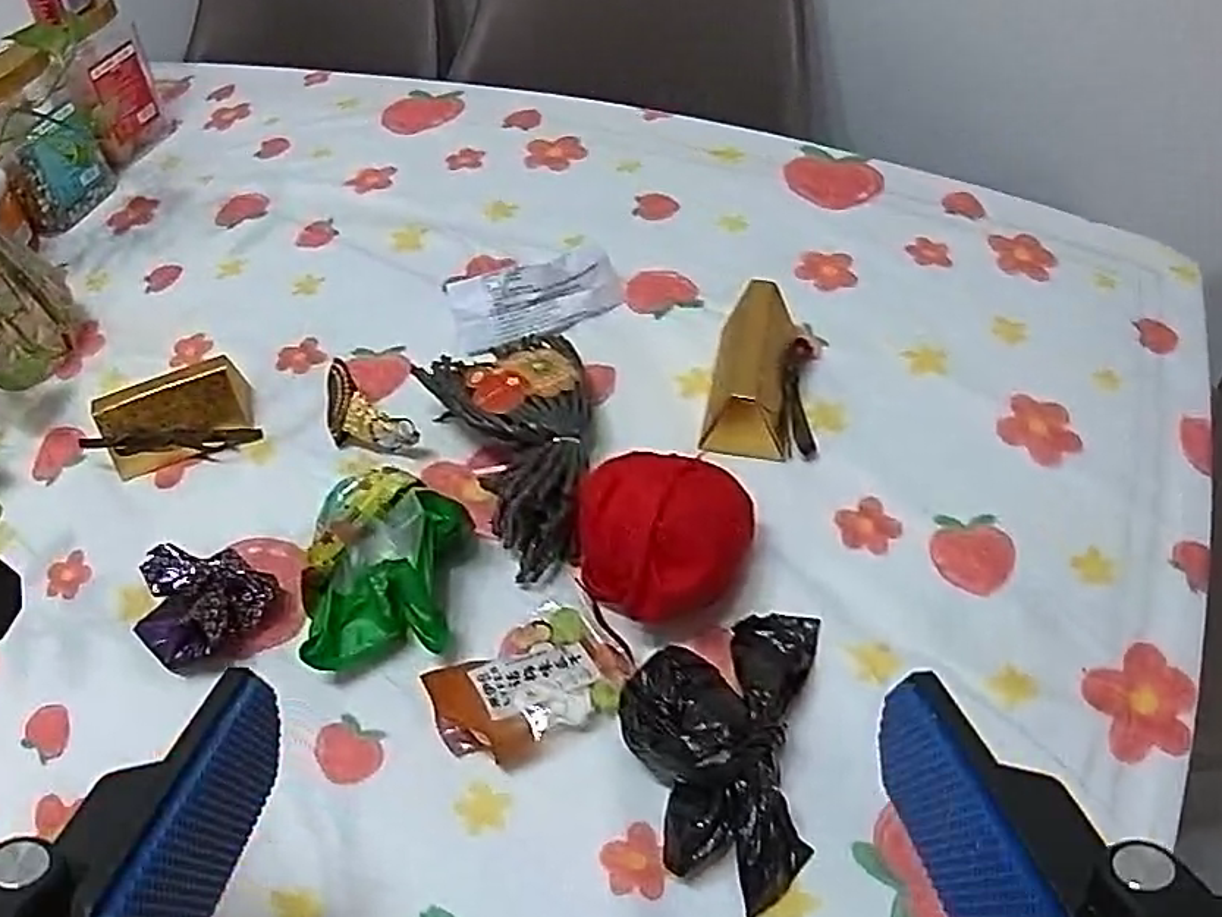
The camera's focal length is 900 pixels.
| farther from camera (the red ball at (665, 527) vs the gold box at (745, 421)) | gold box |
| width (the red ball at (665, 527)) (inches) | 3.1 |
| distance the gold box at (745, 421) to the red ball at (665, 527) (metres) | 0.111 |
